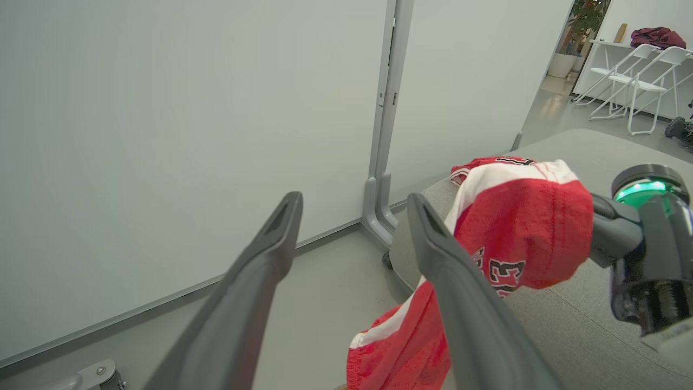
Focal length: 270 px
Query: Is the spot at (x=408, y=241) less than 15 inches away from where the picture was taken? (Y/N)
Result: N
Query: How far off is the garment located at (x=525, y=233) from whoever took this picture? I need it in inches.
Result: around 6.0 inches
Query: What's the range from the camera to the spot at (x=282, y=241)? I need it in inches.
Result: around 3.4 inches
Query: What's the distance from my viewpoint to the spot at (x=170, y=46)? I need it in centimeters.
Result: around 41.7 centimeters
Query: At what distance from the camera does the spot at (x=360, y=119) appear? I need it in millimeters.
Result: around 728 millimeters
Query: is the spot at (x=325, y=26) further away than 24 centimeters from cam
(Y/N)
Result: Y
